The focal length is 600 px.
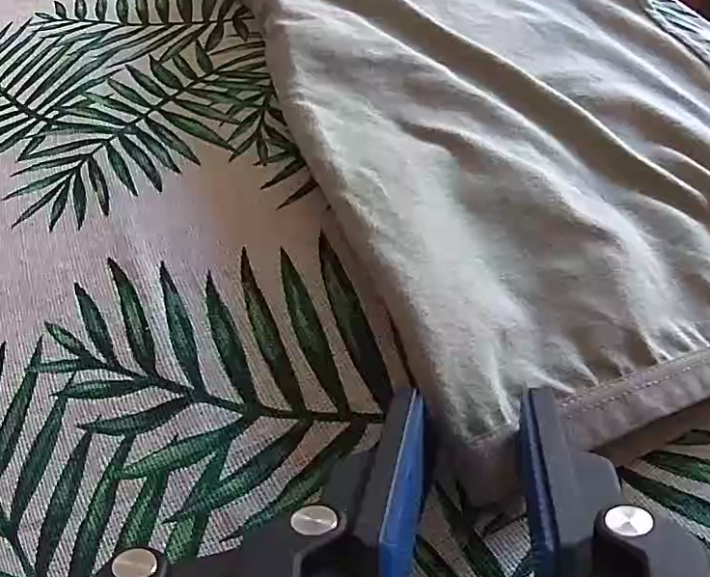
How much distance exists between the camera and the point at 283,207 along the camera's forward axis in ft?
0.585

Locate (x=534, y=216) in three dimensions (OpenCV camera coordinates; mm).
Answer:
(47, -19, 151)

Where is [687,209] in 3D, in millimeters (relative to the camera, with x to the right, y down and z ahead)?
(101, -24, 162)

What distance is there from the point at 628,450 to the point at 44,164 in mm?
202

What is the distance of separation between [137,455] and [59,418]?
2.4cm

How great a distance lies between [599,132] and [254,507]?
0.147 meters

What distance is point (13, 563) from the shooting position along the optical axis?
10.9cm

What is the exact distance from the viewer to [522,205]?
0.501ft

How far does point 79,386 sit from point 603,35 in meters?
0.251

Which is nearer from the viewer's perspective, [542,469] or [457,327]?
[542,469]

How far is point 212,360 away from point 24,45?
0.200 meters

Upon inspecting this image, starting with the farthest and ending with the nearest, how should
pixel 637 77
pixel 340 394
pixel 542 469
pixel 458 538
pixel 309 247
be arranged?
pixel 637 77
pixel 309 247
pixel 340 394
pixel 458 538
pixel 542 469

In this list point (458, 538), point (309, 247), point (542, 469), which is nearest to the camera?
point (542, 469)

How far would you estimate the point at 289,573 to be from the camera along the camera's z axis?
0.231 ft

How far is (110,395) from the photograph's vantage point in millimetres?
138

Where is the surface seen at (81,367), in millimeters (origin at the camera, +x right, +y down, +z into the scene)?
(-71, 20, 142)

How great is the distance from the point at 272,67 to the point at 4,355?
127 mm

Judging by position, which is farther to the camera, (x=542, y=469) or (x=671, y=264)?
(x=671, y=264)

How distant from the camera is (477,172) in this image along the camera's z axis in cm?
15.9

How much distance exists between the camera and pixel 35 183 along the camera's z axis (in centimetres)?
18.1

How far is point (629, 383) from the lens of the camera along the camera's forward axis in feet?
0.421

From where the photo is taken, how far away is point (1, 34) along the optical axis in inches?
9.60
